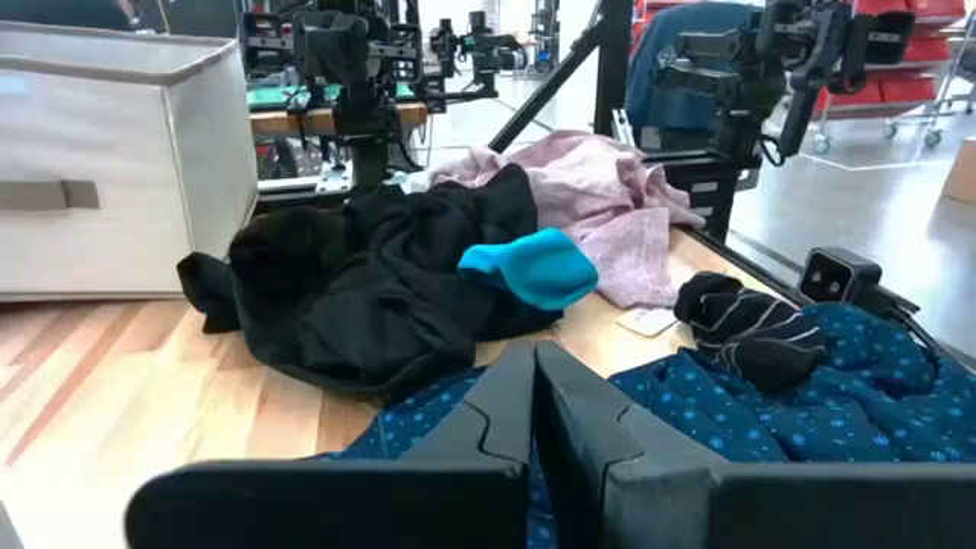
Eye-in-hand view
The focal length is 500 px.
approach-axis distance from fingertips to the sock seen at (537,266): 282 mm
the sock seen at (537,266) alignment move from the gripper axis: right 25 mm, then down 70 mm
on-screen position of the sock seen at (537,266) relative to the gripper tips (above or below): above
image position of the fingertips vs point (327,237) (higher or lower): lower
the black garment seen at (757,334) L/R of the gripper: right
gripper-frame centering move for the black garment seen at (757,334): right 169 mm, then down 93 mm
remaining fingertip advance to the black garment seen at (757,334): 204 mm
